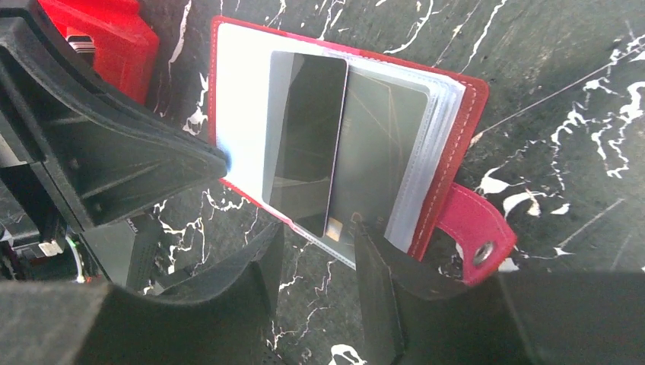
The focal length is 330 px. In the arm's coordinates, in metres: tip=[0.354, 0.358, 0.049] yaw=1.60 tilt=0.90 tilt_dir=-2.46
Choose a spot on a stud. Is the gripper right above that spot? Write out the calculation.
Stud: pixel (483, 253)
Where the gripper would land: (343, 217)
Gap right in the picture ≈ 0.068 m
Gap up in the picture ≈ 0.001 m
Picture right, in the arm's axes = (cos(yaw), sin(yaw)) = (cos(1.60), sin(1.60)) = (-0.029, 1.000)
Picture up, in the arm's axes = (-sin(yaw), cos(yaw)) = (-1.000, -0.029)
Move = gap right * picture right + gap up * picture up = 0.068 * (-0.029, 1.000) + 0.001 * (-1.000, -0.029) = (-0.003, 0.068) m
Goal = tip + move = (0.354, 0.358) + (-0.003, 0.068) = (0.351, 0.426) m
Length of the move = sqrt((-0.003)^2 + 0.068^2) = 0.068 m
Lined up (within 0.02 m)? 0.068 >= 0.02, so no
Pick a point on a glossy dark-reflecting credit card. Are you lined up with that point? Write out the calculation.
Glossy dark-reflecting credit card: pixel (304, 144)
Where the gripper would land: (343, 217)
Gap right in the picture ≈ -0.022 m
Gap up in the picture ≈ 0.035 m
Picture right, in the arm's axes = (cos(yaw), sin(yaw)) = (cos(1.60), sin(1.60)) = (-0.029, 1.000)
Picture up, in the arm's axes = (-sin(yaw), cos(yaw)) = (-1.000, -0.029)
Move = gap right * picture right + gap up * picture up = -0.022 * (-0.029, 1.000) + 0.035 * (-1.000, -0.029) = (-0.034, -0.023) m
Goal = tip + move = (0.354, 0.358) + (-0.034, -0.023) = (0.320, 0.335) m
Length of the move = sqrt((-0.034)^2 + (-0.023)^2) = 0.041 m
Lined up (within 0.02 m)? 0.041 >= 0.02, so no
